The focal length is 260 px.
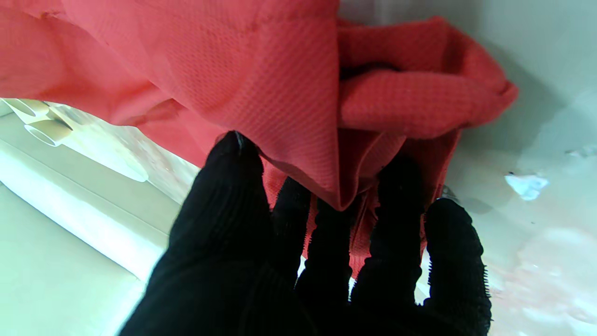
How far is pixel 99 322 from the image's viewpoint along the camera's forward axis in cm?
40.5

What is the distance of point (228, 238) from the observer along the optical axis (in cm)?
6.1

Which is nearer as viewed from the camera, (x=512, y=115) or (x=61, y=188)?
(x=512, y=115)

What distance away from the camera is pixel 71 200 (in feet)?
1.686

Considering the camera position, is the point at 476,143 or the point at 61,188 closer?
the point at 476,143

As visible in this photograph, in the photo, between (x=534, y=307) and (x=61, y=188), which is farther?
(x=61, y=188)

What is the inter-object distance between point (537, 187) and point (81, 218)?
669mm

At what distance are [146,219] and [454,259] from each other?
562 mm

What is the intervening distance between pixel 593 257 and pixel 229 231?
138 mm

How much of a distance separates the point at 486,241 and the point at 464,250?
0.038m

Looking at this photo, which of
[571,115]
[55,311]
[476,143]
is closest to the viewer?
[571,115]

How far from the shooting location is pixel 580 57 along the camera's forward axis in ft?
0.212

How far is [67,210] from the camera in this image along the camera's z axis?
0.509 m

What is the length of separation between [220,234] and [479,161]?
9.8 centimetres

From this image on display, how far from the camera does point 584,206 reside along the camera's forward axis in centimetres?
8.7

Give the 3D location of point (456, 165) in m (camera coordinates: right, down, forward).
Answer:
(0.065, -0.003, 0.106)

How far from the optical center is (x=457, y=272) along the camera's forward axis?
96mm

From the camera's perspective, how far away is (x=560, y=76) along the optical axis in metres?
0.069

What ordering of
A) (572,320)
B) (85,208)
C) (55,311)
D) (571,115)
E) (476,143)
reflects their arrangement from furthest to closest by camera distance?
(85,208) > (55,311) > (572,320) > (476,143) > (571,115)

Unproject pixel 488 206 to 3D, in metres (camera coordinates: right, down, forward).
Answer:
(0.081, 0.015, 0.110)

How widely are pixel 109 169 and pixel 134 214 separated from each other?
15.5cm

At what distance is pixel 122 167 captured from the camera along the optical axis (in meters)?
0.546

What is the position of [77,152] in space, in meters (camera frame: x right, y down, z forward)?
(-0.542, -0.047, 0.610)
